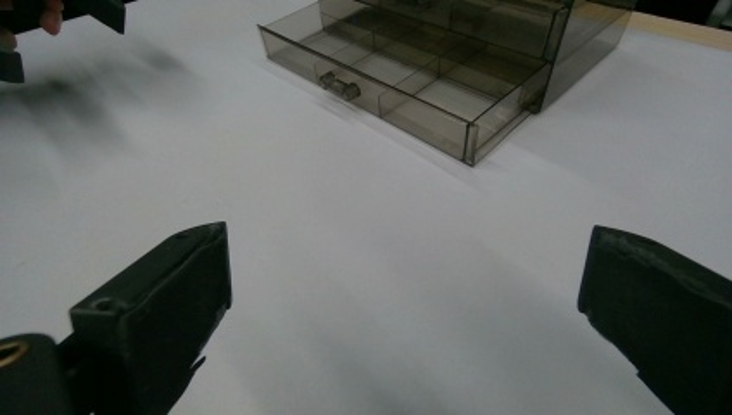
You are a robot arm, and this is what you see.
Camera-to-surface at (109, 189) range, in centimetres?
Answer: It's about 24.4 cm away.
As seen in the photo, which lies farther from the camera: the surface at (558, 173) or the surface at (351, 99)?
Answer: Looks like the surface at (351, 99).
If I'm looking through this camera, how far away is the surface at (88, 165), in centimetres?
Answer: Looks like 26.4 cm.
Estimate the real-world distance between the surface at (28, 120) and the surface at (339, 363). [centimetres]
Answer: Looks like 33.9 cm.
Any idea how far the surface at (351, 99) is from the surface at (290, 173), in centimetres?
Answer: My estimate is 8.1 cm.
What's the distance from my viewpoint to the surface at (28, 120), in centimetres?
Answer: 31.0 cm, roughly.
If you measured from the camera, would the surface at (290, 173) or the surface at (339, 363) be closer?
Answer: Looks like the surface at (339, 363).
